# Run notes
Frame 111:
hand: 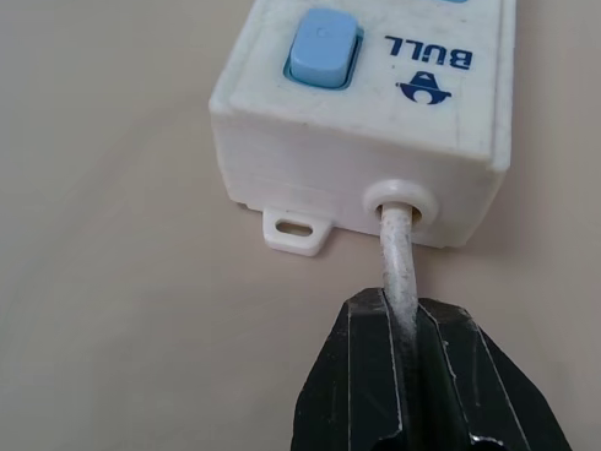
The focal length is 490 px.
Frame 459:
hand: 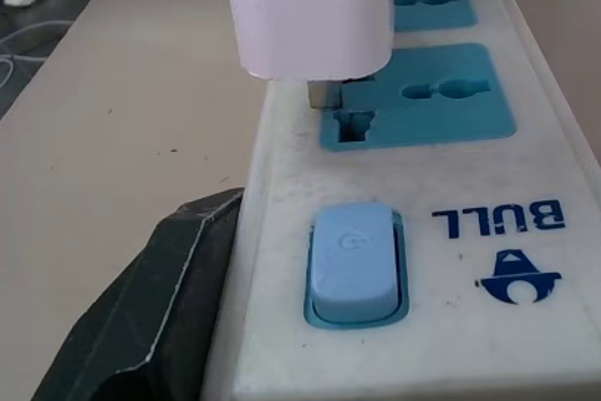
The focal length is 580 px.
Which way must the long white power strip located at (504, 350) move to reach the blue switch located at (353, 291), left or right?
left
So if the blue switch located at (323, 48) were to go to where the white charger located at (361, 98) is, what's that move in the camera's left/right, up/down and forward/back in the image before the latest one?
0.8 cm to the right / 1.0 cm down / 0.1 cm forward
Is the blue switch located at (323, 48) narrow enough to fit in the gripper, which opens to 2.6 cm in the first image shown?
yes
